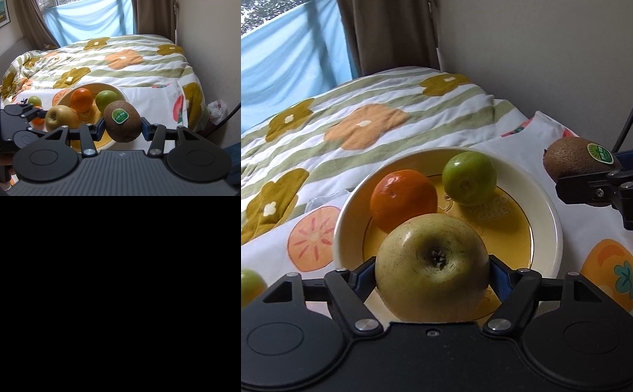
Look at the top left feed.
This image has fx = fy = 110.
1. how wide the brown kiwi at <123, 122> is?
41 millimeters
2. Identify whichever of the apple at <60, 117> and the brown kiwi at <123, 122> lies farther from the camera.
the apple
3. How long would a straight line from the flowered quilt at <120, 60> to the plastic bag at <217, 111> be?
740 millimeters
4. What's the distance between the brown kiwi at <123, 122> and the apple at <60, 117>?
124 millimeters
